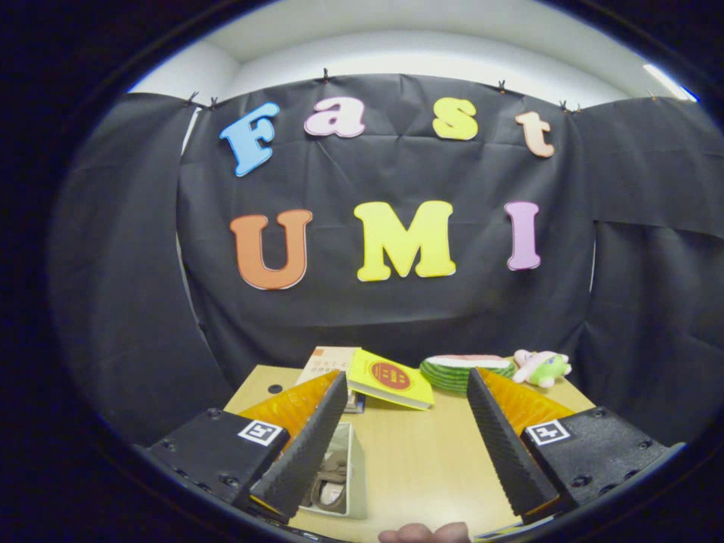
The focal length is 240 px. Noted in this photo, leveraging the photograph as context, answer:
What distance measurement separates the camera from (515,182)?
2.425 feet

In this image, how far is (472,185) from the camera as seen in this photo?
0.763 m

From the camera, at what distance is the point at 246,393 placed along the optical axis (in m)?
0.682

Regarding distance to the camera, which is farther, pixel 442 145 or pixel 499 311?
pixel 499 311

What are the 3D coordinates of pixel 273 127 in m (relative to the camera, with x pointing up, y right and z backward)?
(0.646, -0.388, -0.748)

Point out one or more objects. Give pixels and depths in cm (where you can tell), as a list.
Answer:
- open storage box (338, 470)
- small plush toy (543, 367): 51.8 cm
- watermelon-slice toy (456, 369): 59.5 cm
- paler book (324, 364): 71.0 cm
- yellow book (391, 378): 63.5 cm
- wooden table (415, 460)

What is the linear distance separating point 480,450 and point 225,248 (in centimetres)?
110.6

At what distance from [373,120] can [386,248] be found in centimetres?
56.5

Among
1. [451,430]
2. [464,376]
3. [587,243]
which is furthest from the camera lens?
[587,243]

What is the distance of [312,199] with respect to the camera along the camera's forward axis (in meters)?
0.807

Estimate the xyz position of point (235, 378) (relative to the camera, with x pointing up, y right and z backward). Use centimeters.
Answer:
(-57.3, -64.4, -94.8)

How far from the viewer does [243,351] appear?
0.924m

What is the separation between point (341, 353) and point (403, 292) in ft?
1.074

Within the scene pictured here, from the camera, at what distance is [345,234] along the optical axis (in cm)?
82.3

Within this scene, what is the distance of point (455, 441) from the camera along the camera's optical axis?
42.9 cm

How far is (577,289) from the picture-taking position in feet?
2.526

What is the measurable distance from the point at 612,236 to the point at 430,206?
84.9 centimetres

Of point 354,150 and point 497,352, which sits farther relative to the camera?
point 497,352
